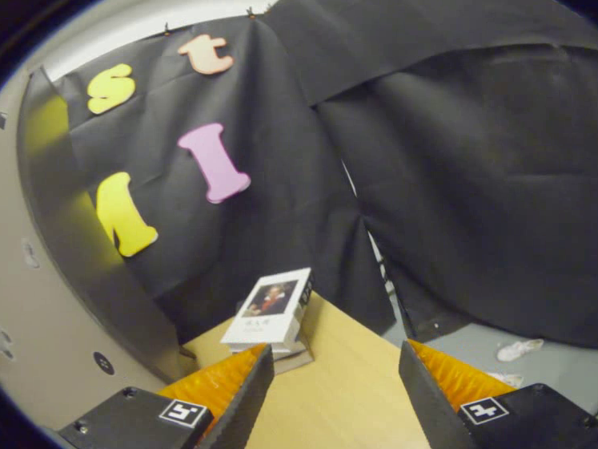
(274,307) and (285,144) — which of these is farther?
(285,144)

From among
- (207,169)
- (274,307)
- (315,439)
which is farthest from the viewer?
(207,169)

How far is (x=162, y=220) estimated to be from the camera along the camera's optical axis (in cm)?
75.4

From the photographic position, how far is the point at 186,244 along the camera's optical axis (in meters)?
0.777

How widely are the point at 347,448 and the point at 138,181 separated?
921 millimetres

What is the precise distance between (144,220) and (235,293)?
1.346ft

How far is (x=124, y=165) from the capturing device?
2.310ft

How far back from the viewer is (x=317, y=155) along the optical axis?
93.0 cm

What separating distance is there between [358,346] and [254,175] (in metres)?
0.674

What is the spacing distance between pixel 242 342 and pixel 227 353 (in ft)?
0.610

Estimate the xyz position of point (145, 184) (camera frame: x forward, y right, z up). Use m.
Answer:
(0.734, -0.488, 0.166)

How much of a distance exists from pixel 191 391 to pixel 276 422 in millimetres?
385

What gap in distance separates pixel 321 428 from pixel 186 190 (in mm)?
791

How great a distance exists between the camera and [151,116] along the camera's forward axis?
0.726 metres

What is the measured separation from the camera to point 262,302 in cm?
56.8

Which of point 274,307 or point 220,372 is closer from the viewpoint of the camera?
point 220,372

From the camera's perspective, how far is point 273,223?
89.8cm

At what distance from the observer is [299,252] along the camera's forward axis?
936 millimetres

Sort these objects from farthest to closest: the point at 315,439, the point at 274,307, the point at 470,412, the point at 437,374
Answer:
the point at 274,307, the point at 315,439, the point at 437,374, the point at 470,412

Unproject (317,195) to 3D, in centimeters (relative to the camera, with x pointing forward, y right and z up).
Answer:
(94.1, 6.5, 12.1)

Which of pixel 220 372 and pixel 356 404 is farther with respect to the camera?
pixel 356 404

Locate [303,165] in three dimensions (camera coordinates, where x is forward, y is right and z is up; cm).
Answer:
(92.1, 1.2, 24.0)

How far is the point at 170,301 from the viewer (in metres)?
0.752
